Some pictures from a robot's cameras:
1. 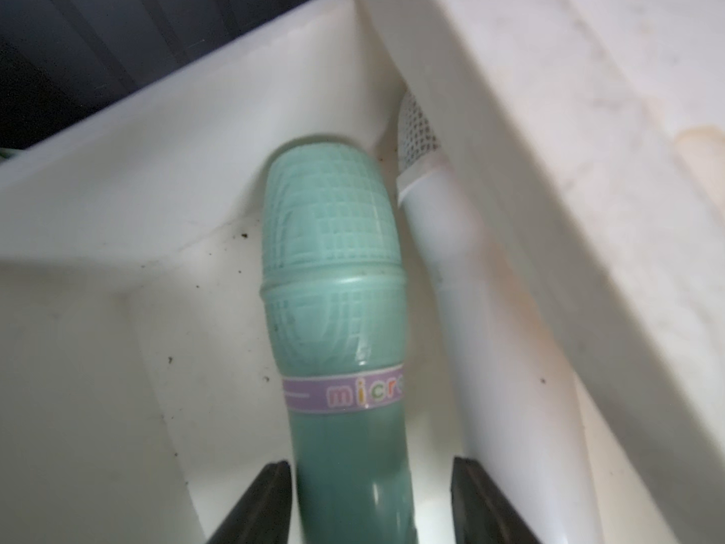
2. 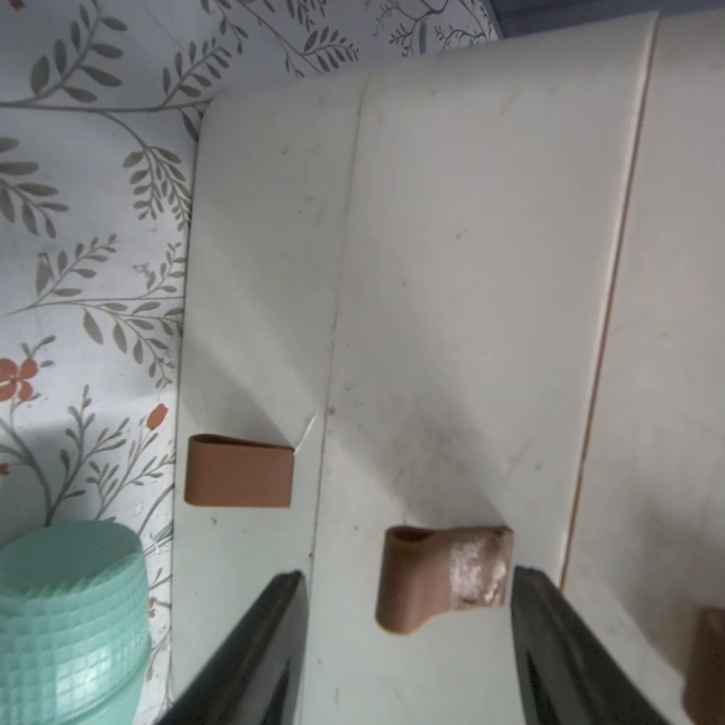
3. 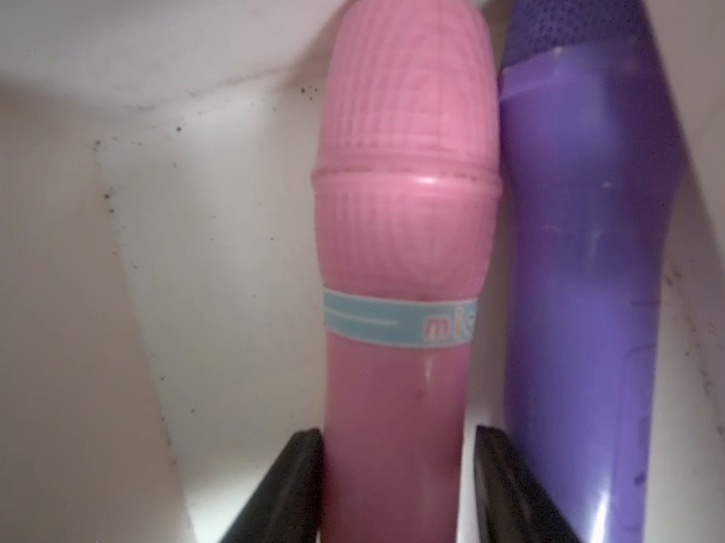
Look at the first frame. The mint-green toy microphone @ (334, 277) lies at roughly 8.7 cm from the camera.
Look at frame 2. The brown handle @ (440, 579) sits 9.8 cm from the camera.
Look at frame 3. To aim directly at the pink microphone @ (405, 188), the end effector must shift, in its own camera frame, up.
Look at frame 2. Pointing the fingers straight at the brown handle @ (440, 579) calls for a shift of 0.9 cm right and 0.0 cm up.
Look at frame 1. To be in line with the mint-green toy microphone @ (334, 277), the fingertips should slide 0.8 cm left.
